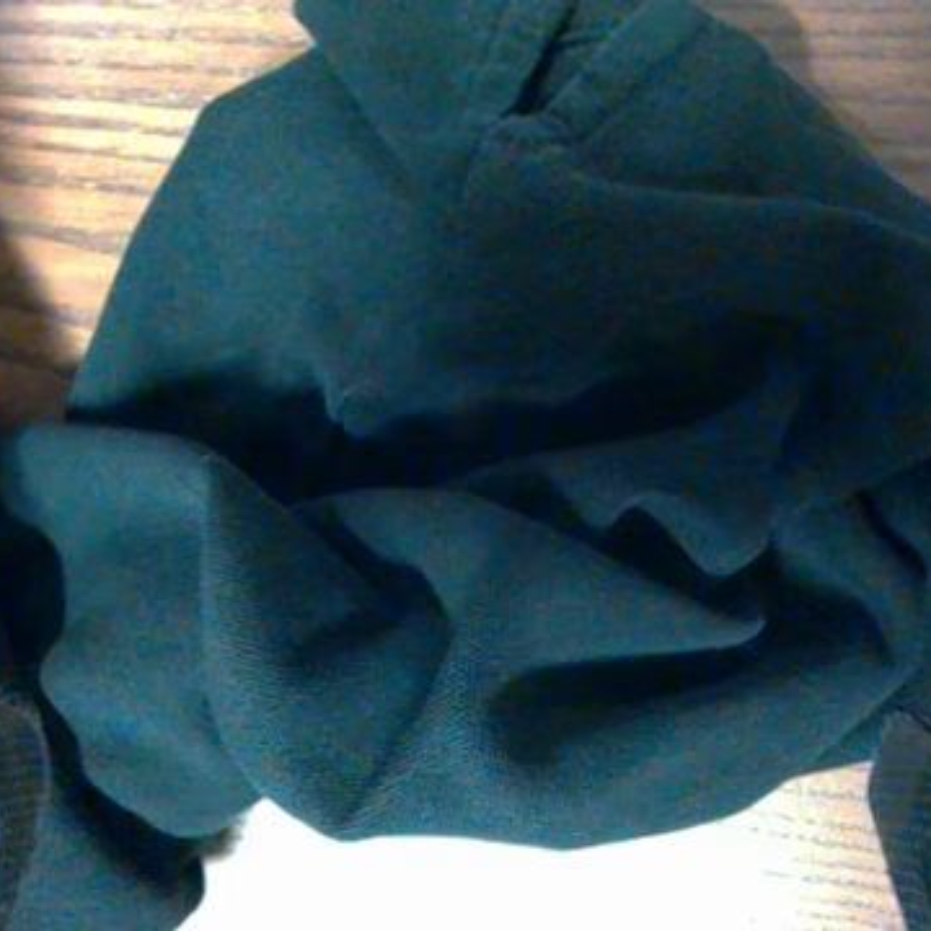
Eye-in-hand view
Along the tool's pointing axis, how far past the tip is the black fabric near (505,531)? 0.048 m
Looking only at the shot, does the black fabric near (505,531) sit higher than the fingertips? yes
